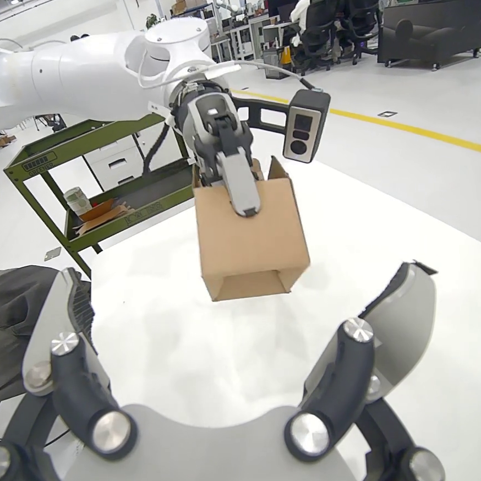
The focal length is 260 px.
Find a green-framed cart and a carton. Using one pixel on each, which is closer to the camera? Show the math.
Green-framed cart: at (44, 158), depth ~ 75.7 cm
Carton: at (259, 255), depth ~ 19.6 cm
Depths: 19.6 < 75.7
Answer: carton
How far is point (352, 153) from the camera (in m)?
1.871
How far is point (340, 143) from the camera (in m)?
2.030
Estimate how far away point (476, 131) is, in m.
1.683
